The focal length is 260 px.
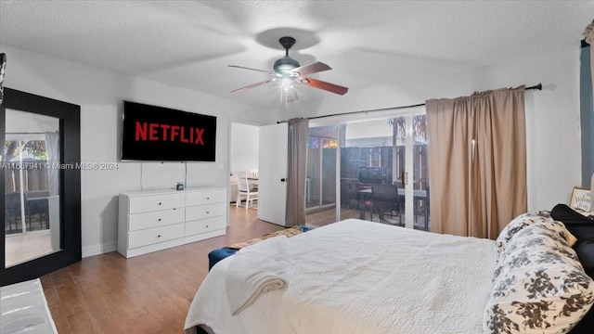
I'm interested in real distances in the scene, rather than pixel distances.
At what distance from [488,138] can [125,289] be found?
13.6ft

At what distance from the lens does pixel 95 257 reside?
3299mm

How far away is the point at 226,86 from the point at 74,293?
10.1ft

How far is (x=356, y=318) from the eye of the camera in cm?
106

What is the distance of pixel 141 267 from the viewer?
3.00 metres

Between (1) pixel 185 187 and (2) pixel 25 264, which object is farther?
(1) pixel 185 187

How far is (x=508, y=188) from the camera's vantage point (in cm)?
294

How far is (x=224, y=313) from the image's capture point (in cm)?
145

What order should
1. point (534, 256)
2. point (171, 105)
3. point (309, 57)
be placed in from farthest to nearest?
point (171, 105) > point (309, 57) > point (534, 256)

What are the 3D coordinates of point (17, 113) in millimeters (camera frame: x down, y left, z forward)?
(-532, 2791, 2627)

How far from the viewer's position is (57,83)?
3.06m

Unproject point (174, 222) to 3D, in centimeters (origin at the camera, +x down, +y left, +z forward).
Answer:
(78, 175, 374)

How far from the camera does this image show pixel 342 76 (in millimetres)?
3578

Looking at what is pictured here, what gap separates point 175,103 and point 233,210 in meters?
3.18

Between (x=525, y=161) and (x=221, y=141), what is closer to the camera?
(x=525, y=161)

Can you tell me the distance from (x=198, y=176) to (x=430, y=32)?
382 cm

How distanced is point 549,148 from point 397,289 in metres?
2.82

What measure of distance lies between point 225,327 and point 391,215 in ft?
10.7

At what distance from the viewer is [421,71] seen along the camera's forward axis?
3.38 metres

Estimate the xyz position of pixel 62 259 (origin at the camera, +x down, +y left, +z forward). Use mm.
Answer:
(1046, 2654, 2982)

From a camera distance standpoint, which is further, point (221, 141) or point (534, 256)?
point (221, 141)

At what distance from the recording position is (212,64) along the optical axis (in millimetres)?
3195

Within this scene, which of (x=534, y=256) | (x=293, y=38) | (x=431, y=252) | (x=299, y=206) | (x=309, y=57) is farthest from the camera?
(x=299, y=206)
